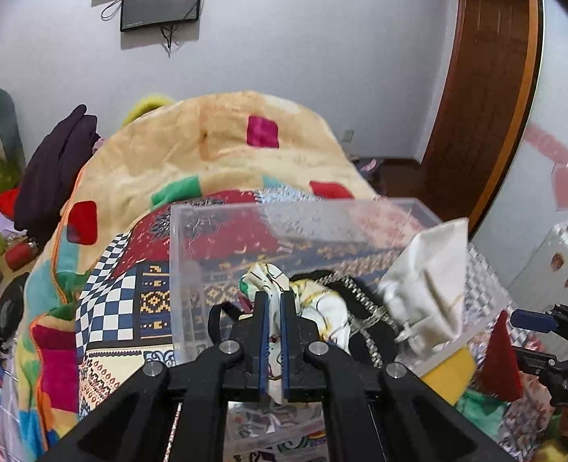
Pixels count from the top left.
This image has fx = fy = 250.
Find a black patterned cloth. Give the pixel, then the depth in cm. <362, 299>, 19.1 cm
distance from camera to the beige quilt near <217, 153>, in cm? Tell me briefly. Seen from the camera, the beige quilt near <217, 153> lies at a depth of 53.3 cm.
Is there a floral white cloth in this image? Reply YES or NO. YES
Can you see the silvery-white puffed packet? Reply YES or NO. NO
